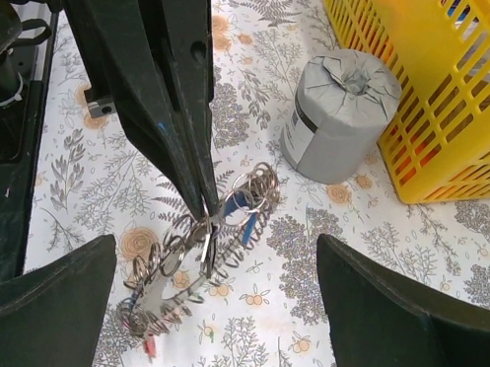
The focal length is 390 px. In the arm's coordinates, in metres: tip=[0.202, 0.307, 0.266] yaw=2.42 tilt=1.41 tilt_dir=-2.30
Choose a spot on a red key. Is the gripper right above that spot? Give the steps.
Red key: at (147, 346)
Spot straight below the gripper: (189, 350)
Gap right in the picture ~ -0.038 m
Gap up in the picture ~ 0.002 m
Picture right, in the arm's axes = (cos(yaw), sin(yaw)) = (cos(2.42), sin(2.42)) = (-0.751, 0.661)
Picture up, in the arm's axes = (-sin(yaw), cos(yaw)) = (-0.661, -0.751)
Move = gap right * picture right + gap up * picture up = -0.038 * (-0.751, 0.661) + 0.002 * (-0.661, -0.751) = (0.027, -0.027) m
Target = tip + move = (0.202, 0.307) + (0.027, -0.027) = (0.229, 0.280) m
Length of the move = sqrt(0.027**2 + (-0.027)**2) = 0.038 m
Lined up (within 0.02 m)? 0.038 >= 0.02, so no
